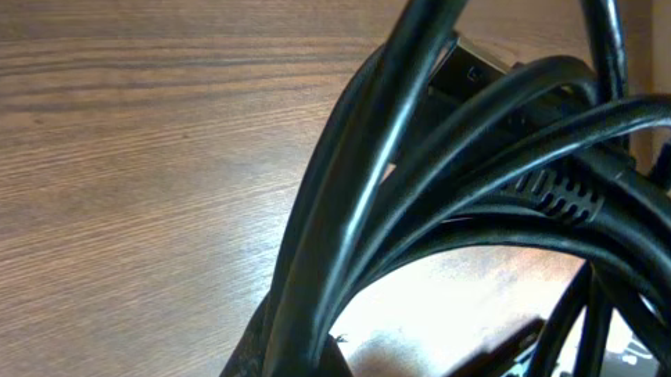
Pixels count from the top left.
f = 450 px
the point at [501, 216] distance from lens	10.6 cm
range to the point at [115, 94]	25.0 cm
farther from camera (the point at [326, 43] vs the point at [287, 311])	the point at [326, 43]
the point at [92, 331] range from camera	24.8 cm
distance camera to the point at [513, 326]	53.5 cm
